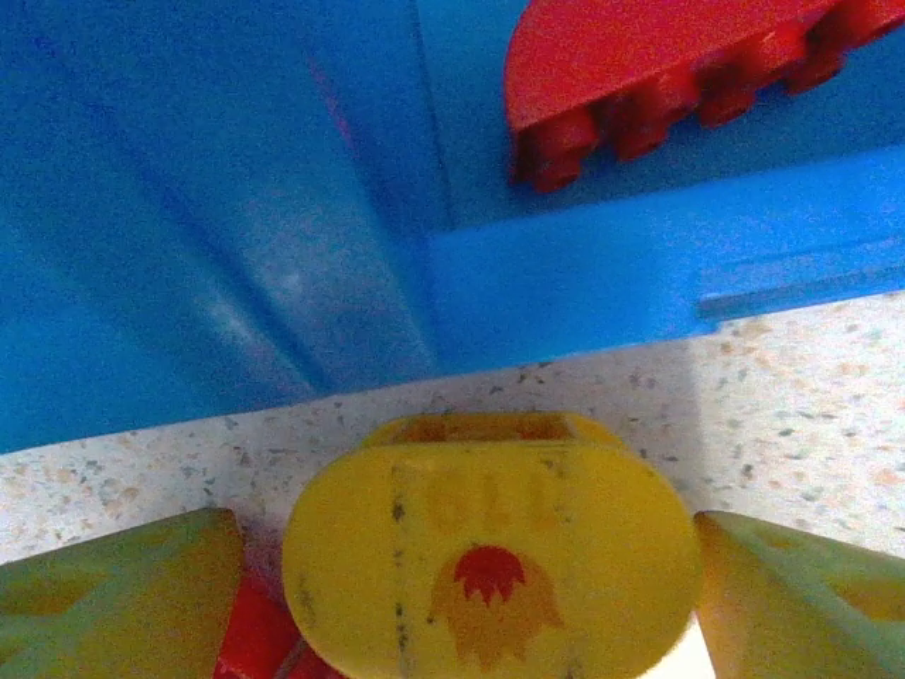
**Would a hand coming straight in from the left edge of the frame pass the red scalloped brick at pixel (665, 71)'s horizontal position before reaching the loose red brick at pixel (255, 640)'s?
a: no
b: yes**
a: no

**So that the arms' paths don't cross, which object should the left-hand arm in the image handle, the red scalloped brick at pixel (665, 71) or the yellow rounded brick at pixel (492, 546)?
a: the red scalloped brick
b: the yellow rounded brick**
b: the yellow rounded brick

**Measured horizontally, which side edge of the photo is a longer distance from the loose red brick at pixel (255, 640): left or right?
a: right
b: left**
a: right

